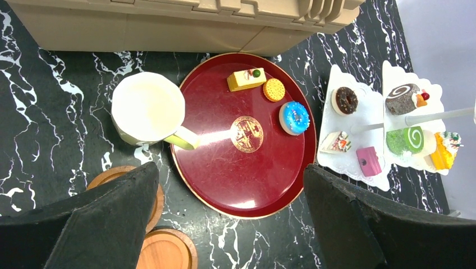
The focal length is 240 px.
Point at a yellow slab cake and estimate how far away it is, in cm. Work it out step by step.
Location: (248, 78)
Edge pixels: (228, 82), (265, 75)
Size in the image = sqrt((265 - 228)^2 + (82 - 75)^2) = 38 px
Actual size ≈ 7.0 cm
Distance from the camera = focal length * actual size / size in the image = 240 * 7.0 / 38 = 44.2 cm
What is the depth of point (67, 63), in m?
0.347
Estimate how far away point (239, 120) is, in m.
0.455
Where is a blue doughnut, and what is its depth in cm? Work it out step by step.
Location: (294, 120)
Edge pixels: (286, 103), (301, 133)
Size in the image = sqrt((301 - 286)^2 + (133 - 103)^2) = 34 px
Actual size ≈ 6.6 cm
Distance from the camera = focal length * actual size / size in the image = 240 * 6.6 / 34 = 46.6 cm
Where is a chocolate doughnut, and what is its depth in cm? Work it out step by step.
Location: (344, 97)
Edge pixels: (344, 87), (344, 115)
Size in the image = 115 - 87 = 28 px
Actual size ≈ 6.5 cm
Distance from the camera = focal length * actual size / size in the image = 240 * 6.5 / 28 = 55.7 cm
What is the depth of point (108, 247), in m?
0.090
